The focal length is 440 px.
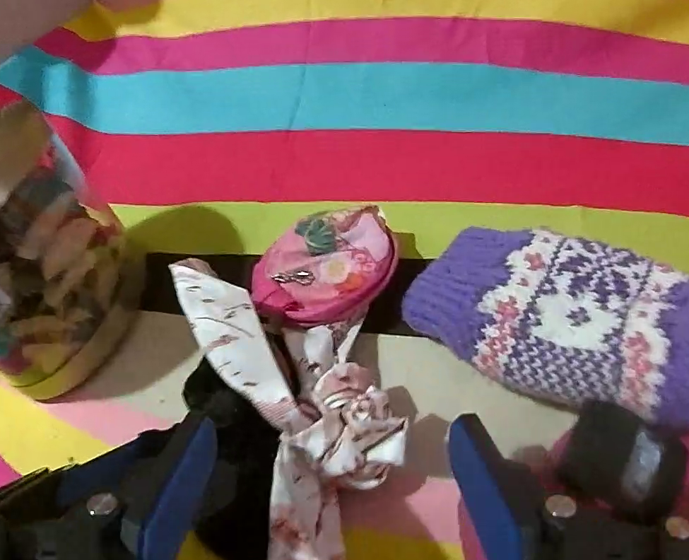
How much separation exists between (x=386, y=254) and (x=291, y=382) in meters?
0.075

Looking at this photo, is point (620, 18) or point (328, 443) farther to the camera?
point (620, 18)

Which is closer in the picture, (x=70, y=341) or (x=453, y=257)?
(x=453, y=257)

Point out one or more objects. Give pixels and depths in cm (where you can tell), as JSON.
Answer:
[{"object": "striped tablecloth", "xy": [398, 97], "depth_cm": 29.2}, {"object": "purple knitted mitten", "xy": [568, 323], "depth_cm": 13.2}, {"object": "white floral bow scrunchie", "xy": [328, 429], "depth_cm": 13.4}, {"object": "clear jar", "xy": [10, 259]}, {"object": "pink round pouch", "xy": [328, 270], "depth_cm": 19.5}]

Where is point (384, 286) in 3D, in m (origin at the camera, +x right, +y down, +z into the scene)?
(0.017, 0.003, 0.189)

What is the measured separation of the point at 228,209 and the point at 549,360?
222 millimetres

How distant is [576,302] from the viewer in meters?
0.136

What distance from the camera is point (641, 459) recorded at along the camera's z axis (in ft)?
0.336

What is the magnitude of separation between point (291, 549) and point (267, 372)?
0.062m

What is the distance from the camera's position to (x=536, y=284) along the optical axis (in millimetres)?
145

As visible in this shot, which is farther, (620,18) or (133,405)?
(620,18)

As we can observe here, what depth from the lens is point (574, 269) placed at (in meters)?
0.145

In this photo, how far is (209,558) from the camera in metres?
0.144

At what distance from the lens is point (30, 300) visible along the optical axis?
18.0cm

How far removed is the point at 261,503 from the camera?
139 mm

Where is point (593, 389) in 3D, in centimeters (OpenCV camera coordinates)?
(7.9, 3.4, 11.9)

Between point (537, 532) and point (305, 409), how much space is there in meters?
0.086

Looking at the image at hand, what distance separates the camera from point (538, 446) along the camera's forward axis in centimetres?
14.2
